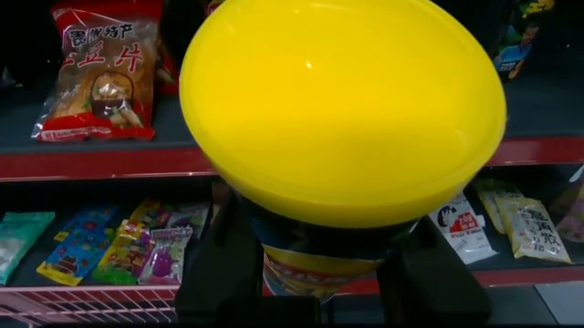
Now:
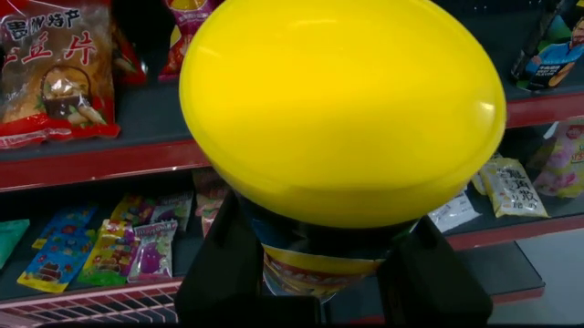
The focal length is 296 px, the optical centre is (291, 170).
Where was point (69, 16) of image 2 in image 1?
[123, 29]
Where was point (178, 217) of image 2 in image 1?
[194, 224]
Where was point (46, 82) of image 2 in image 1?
[95, 85]
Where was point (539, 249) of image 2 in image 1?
[560, 297]
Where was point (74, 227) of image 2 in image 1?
[95, 224]
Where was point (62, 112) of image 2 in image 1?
[106, 112]
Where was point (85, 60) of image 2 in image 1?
[132, 68]
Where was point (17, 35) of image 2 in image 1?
[77, 42]
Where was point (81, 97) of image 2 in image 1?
[124, 100]
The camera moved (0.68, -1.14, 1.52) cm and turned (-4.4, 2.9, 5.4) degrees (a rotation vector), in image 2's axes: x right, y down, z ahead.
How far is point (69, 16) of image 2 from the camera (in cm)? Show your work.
In image 1: (123, 29)
Lens distortion: small
Corrected for the turn = (123, 29) rotated by (4.4, -2.9, -5.4) degrees = (81, 13)
Parallax in x = 81 - 69 = 12 px
Pixels from centre = 81 - 291 = -210 px
Depth = (focal length * move right - pixels from centre * move ahead) / parallax = (296 * 0.68 - (-210) * 1.52) / 12 = (201.28 - (-319.2)) / 12 = 520.48 / 12 = 43.4 cm
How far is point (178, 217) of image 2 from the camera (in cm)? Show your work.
In image 1: (194, 224)
Lens distortion: small
Corrected for the turn = (194, 224) rotated by (4.4, -2.9, -5.4) degrees = (183, 211)
Parallax in y = 211 - 217 = -6 px, too small to triangulate
Depth by eye ~ 78.8 cm
